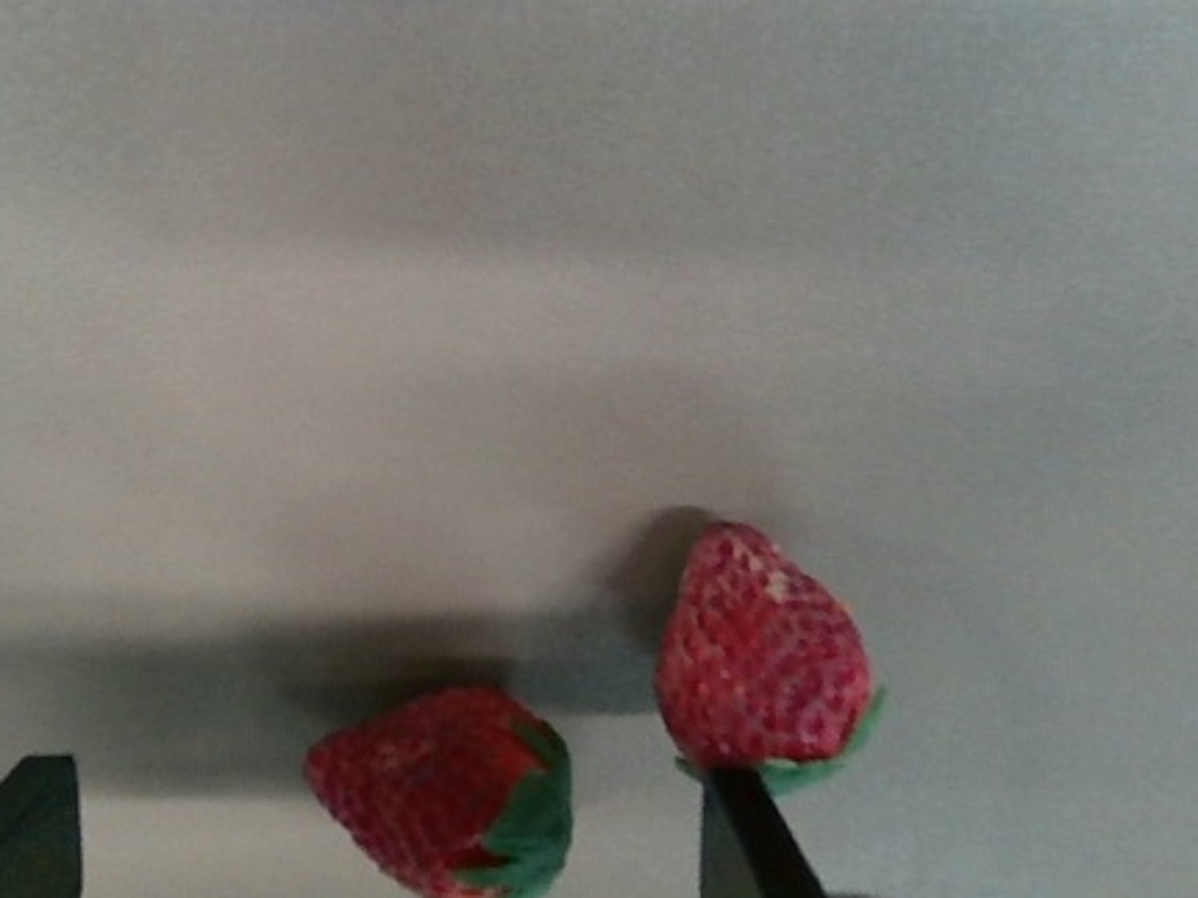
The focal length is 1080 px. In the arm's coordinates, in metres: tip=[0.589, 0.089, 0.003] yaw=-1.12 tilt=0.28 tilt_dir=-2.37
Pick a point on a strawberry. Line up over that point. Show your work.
Strawberry: at (448, 785)
Where the gripper would land: (400, 785)
Error right in the picture ≈ 0.007 m
Error up in the picture ≈ 0.011 m
Picture right, in the arm's axes = (cos(yaw), sin(yaw)) = (cos(-1.12), sin(-1.12)) = (0.436, -0.900)
Picture up, in the arm's axes = (-sin(yaw), cos(yaw)) = (0.900, 0.436)
Move = error right * picture right + error up * picture up = 0.007 * (0.436, -0.900) + 0.011 * (0.900, 0.436) = (0.013, -0.002) m
Goal = tip + move = (0.589, 0.089) + (0.013, -0.002) = (0.602, 0.087) m
Length of the move = sqrt(0.013^2 + (-0.002)^2) = 0.013 m
Lined up before the move (within 0.02 m)? 0.013 < 0.02, so yes
